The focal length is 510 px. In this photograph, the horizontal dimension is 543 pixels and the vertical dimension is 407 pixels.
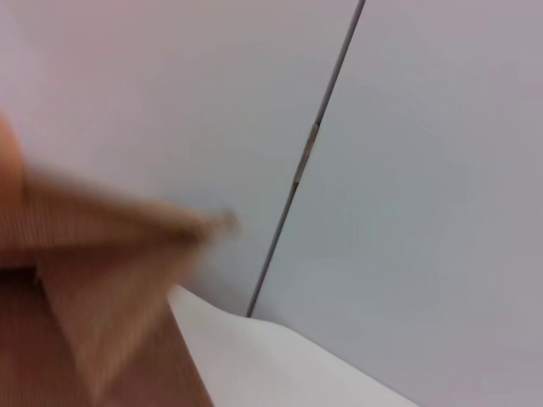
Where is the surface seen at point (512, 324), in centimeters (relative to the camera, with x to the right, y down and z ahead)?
(14.6, 7.4, 32.2)

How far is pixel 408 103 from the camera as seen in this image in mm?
326

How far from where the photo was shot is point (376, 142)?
13.39 inches

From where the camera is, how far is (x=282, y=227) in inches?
15.21

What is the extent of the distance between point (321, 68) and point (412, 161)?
0.288ft

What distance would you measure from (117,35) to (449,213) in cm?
29.5

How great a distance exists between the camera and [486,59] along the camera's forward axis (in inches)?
11.88

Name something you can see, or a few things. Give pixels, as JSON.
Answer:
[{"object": "bag", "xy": [102, 254]}]

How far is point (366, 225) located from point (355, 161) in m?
0.045

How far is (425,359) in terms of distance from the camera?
35.3 cm

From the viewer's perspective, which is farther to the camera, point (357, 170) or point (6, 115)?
point (6, 115)

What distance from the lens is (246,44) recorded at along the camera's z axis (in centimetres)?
37.0

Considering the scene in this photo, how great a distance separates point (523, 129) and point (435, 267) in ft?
0.330

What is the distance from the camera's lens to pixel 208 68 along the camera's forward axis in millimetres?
388

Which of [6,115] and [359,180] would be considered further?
[6,115]

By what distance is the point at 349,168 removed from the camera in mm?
352

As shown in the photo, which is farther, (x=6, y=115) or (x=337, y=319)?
(x=6, y=115)

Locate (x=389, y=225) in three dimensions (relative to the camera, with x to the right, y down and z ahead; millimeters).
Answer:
(76, 14, 347)
